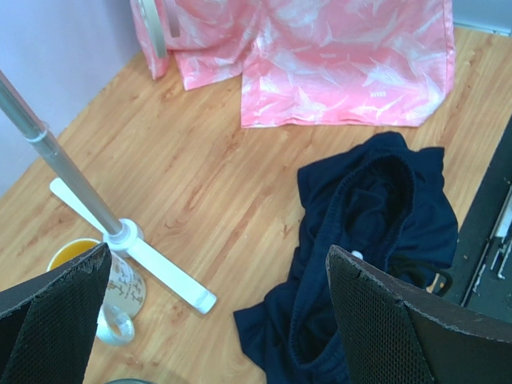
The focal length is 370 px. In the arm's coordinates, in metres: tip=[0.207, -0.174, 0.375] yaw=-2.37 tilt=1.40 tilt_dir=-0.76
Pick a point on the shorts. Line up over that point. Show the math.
Shorts: pixel (317, 291)
Spot straight below the gripper: (281, 360)
Offset right in the picture ≈ 0.050 m
Offset up in the picture ≈ 0.073 m
Picture right, in the arm's axes = (cos(yaw), sin(yaw)) = (cos(-2.37), sin(-2.37)) = (-0.717, -0.697)
Picture up, in the arm's axes = (-sin(yaw), cos(yaw)) = (0.697, -0.717)
Move = offset right * picture right + offset up * picture up = 0.050 * (-0.717, -0.697) + 0.073 * (0.697, -0.717) = (0.015, -0.087) m
New position = tip + move = (0.207, -0.174) + (0.015, -0.087) = (0.222, -0.261) m
Distance to move = sqrt(0.015^2 + (-0.087)^2) = 0.088 m
Lined up to begin with (within 0.02 m)? 0.088 >= 0.02, so no
